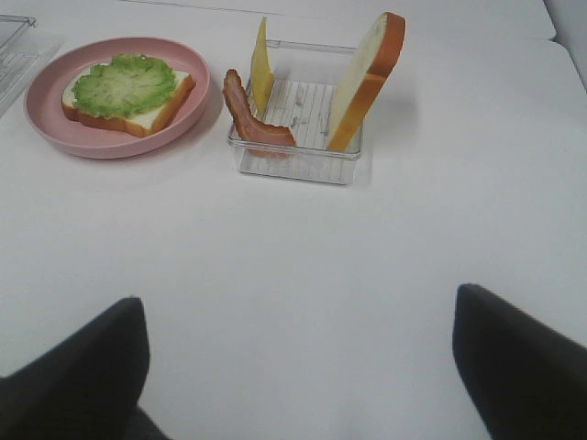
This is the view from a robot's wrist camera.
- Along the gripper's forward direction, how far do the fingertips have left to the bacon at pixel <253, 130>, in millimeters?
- 362 mm
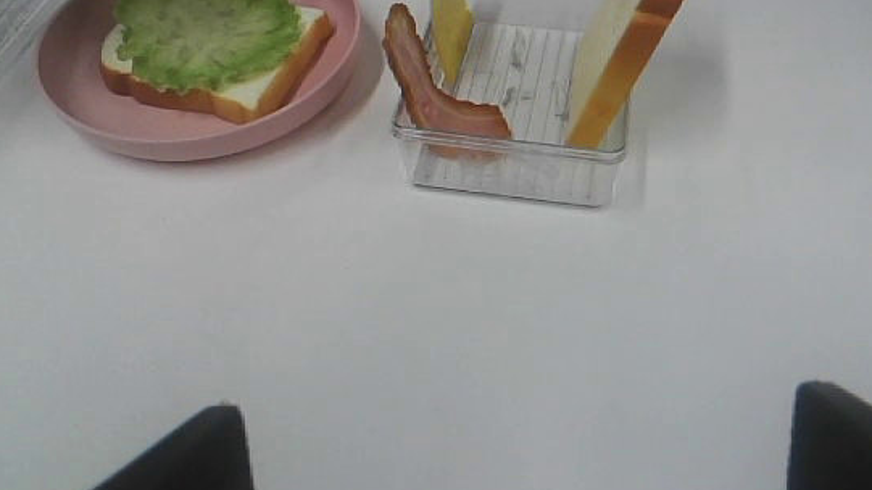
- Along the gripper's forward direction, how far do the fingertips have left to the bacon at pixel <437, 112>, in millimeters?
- 362 mm
